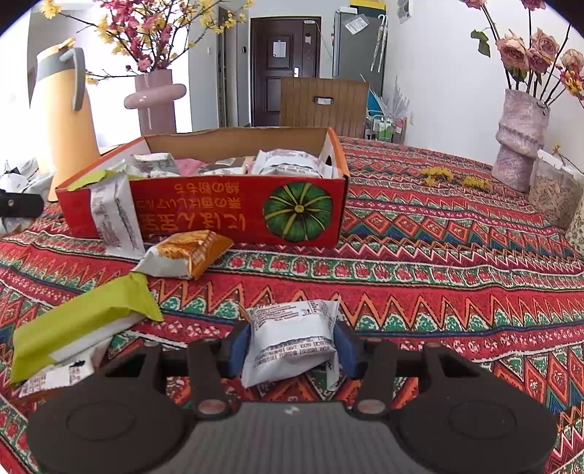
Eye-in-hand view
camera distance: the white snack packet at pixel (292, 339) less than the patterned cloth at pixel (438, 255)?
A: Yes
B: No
A
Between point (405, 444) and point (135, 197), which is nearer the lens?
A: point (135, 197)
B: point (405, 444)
B
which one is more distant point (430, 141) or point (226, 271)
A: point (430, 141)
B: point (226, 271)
A
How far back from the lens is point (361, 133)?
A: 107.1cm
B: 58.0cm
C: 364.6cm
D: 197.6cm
A
